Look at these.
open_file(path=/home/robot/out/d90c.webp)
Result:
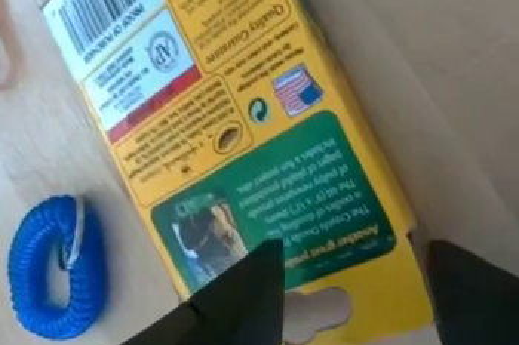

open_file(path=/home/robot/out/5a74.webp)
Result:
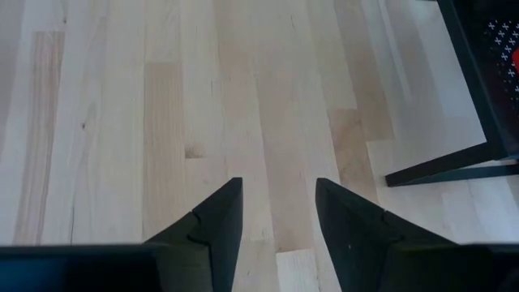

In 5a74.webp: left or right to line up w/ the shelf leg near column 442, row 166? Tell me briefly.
It's right for the shelf leg near column 442, row 166.
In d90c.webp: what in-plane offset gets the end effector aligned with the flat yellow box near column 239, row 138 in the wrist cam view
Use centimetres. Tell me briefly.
Adjust 2.8 cm to the left and 2.7 cm up.
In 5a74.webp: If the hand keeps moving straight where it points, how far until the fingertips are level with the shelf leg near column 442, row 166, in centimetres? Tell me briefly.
13.7 cm from the fingertips.
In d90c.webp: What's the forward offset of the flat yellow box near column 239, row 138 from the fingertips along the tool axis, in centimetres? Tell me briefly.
Looks like 0.8 cm.
